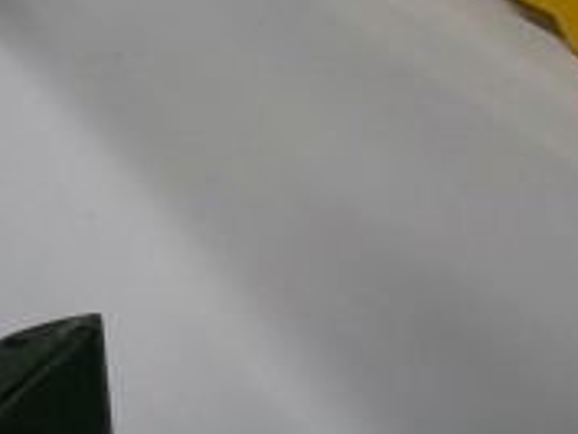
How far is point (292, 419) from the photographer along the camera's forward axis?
0.464 feet

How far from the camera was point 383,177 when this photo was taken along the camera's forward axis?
0.612 feet

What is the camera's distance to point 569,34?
21.1 cm

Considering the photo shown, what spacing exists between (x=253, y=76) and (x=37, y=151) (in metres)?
0.07

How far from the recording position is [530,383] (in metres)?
0.14

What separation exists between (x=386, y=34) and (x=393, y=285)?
4.08 inches

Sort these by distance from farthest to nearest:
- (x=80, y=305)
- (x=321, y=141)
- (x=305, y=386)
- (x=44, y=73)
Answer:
(x=44, y=73), (x=321, y=141), (x=80, y=305), (x=305, y=386)

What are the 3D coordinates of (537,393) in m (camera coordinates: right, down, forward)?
(0.050, 0.036, 0.136)

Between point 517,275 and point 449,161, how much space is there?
4.2 cm

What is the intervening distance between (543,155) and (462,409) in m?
0.08

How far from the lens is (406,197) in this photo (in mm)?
180

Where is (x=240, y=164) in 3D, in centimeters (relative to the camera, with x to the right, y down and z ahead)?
(-1.3, -1.4, 19.9)

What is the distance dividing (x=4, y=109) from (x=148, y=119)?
48mm

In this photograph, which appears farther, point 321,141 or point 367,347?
point 321,141

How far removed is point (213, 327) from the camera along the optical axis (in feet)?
0.53

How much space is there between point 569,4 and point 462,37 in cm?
3.4

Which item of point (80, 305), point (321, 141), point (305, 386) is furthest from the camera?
point (321, 141)

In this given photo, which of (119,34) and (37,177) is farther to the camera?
(119,34)

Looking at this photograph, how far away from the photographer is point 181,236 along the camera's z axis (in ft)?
0.60

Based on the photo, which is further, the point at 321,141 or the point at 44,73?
the point at 44,73

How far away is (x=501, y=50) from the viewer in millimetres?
219

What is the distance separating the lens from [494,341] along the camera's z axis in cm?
14.6

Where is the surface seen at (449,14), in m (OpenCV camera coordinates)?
(0.053, -0.066, 0.236)
